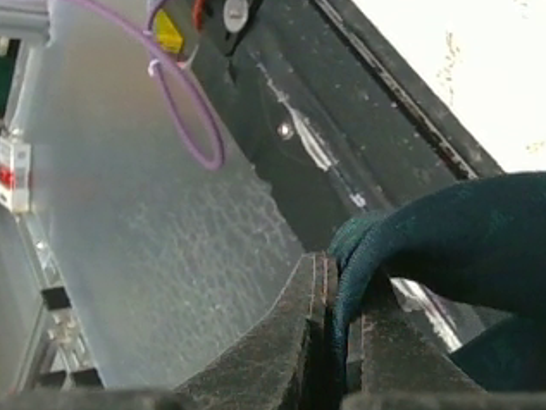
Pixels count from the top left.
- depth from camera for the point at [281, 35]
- About 0.465 meters
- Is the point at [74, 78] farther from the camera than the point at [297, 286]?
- Yes
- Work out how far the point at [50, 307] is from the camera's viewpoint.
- About 0.859 meters
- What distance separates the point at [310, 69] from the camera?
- About 0.443 meters
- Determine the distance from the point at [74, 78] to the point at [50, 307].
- About 0.276 meters
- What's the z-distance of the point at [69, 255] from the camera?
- About 0.839 meters
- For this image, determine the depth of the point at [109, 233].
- About 0.736 meters
